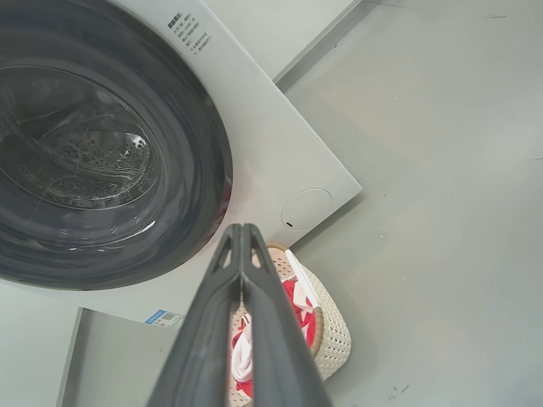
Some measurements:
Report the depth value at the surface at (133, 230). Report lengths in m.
About 0.503 m.
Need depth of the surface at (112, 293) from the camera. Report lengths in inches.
22.3 in.
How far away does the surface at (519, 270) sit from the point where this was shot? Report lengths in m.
That's 0.382 m.
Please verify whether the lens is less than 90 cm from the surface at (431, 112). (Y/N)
Y.
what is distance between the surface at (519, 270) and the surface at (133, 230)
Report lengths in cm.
Best guess: 61.3 cm.
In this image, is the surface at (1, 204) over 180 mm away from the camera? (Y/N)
Y.
